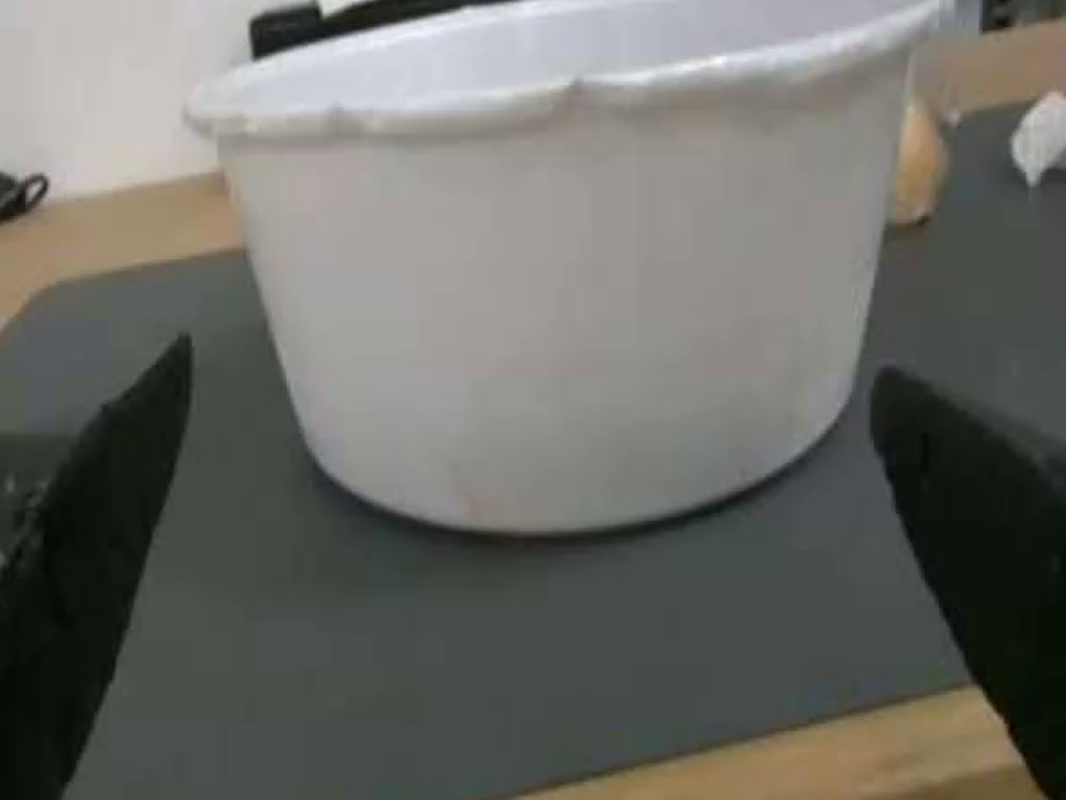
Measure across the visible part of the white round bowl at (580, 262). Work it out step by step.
Real size ~ 16.8 cm
Opposite edges: (267, 312), (883, 215)
Apparent size = sqrt((883 - 267)**2 + (312 - 215)**2) = 624 px
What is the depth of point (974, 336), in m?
0.292
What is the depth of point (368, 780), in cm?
18.8
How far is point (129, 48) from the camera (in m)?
0.744
